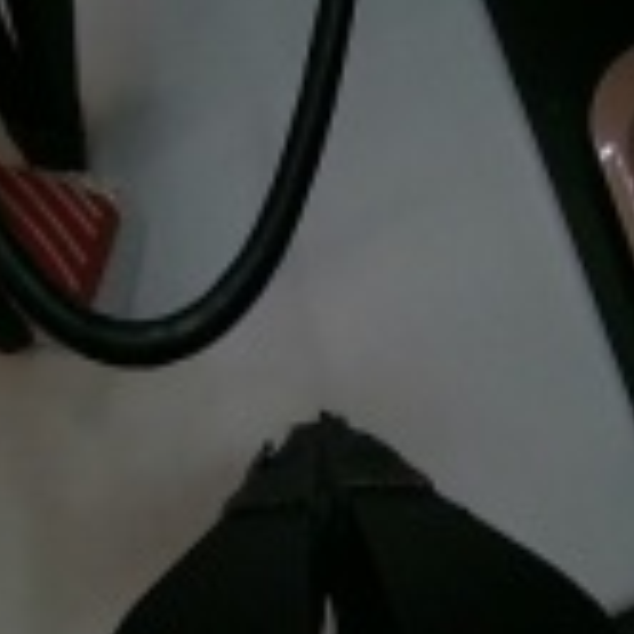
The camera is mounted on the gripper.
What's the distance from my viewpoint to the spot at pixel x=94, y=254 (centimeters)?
approximately 27 cm
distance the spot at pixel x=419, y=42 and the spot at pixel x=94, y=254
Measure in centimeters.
approximately 12 cm
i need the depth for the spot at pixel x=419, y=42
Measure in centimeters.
approximately 29 cm
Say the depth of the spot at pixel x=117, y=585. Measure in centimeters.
approximately 26 cm
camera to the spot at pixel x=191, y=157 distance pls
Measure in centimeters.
approximately 30 cm
